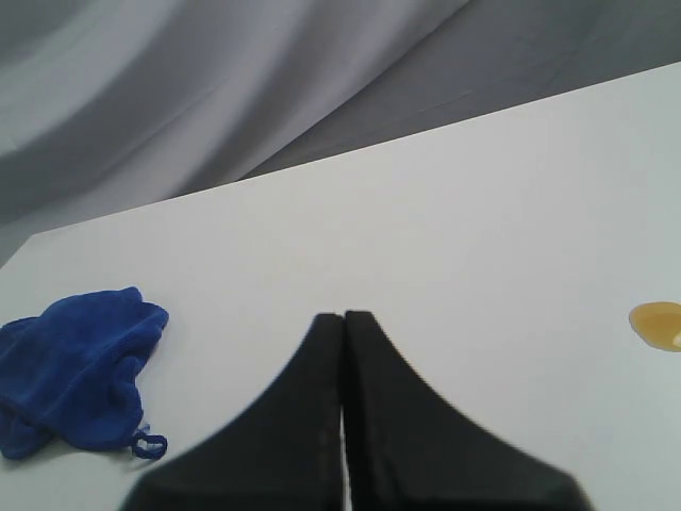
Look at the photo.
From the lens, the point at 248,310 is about 44.7 cm away.
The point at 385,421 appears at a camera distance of 7.2 cm.
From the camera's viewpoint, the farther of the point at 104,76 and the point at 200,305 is the point at 104,76.
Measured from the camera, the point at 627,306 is 33.4 cm away.
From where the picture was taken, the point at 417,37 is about 99.7 cm away.
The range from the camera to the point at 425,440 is 6.6 cm.
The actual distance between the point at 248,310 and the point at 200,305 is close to 5.3 cm.
